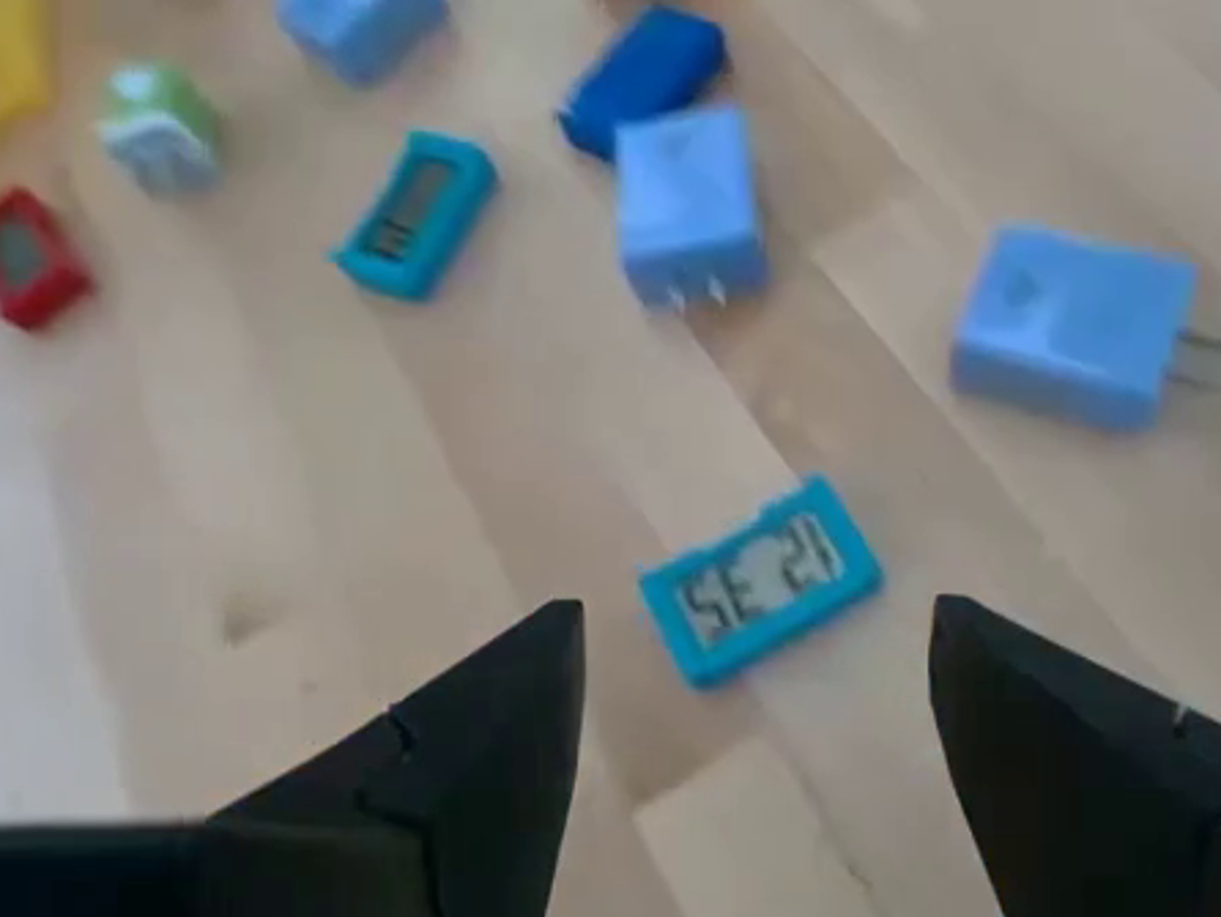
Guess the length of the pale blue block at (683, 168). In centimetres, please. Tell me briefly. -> Around 6 cm long.
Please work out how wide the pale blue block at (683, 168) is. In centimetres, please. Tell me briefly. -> 4 cm wide.
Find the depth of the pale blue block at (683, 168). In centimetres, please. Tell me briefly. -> Somewhere near 29 cm.
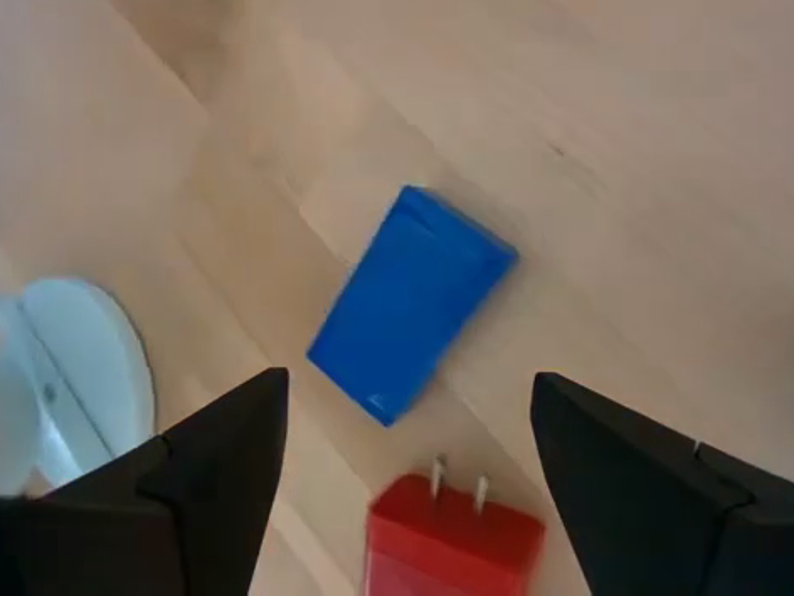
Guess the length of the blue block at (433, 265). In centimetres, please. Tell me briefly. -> Around 6 cm long.
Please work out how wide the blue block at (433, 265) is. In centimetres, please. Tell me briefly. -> 3 cm wide.
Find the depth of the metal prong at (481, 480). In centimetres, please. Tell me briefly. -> Somewhere near 16 cm.
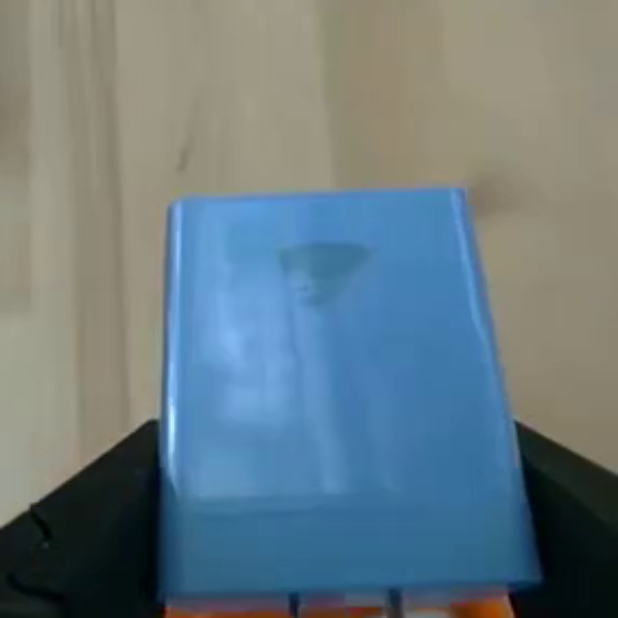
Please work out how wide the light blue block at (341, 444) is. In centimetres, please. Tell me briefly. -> 4 cm wide.
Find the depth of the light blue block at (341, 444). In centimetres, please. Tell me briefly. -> Somewhere near 8 cm.
